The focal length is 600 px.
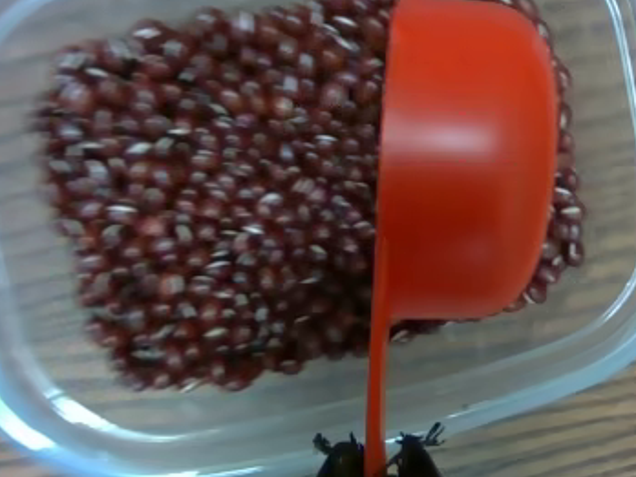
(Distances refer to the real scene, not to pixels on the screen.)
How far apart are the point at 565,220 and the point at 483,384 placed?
0.07m

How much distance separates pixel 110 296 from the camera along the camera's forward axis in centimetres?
15.2

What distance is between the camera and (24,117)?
194 mm

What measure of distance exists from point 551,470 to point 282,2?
0.18 meters

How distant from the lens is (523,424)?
19.6 centimetres

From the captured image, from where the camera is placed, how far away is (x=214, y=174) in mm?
152

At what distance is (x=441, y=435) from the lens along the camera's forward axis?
0.20 metres

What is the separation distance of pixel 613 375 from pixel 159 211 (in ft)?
0.52

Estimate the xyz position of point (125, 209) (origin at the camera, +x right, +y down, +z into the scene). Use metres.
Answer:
(-0.046, -0.007, 0.153)

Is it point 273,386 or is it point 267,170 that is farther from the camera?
point 273,386

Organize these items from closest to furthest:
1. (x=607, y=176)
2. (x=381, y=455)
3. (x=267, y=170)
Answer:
1. (x=381, y=455)
2. (x=267, y=170)
3. (x=607, y=176)

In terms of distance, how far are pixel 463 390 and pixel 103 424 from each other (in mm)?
118

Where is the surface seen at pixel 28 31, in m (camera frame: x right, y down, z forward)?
(-0.086, -0.062, 0.193)

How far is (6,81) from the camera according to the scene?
193 millimetres

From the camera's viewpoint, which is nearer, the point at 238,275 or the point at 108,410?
the point at 238,275

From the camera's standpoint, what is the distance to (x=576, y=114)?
0.19 meters

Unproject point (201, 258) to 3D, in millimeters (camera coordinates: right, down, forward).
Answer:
(-28, 5, 153)

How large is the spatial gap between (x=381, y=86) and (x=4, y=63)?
0.12 meters

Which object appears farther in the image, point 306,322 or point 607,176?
point 607,176

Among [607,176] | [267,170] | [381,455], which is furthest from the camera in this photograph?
[607,176]

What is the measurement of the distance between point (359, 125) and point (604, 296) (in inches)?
4.29

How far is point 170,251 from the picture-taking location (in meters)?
0.15

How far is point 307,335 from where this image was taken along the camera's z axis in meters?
0.16
